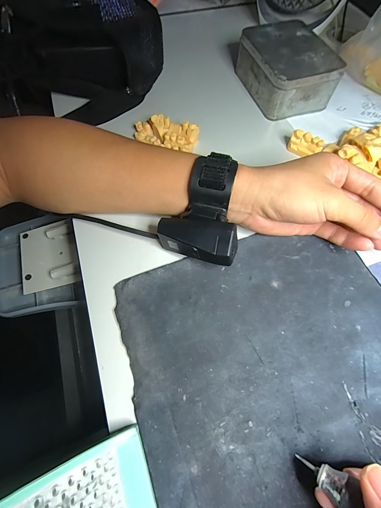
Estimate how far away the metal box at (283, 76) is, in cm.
32.4
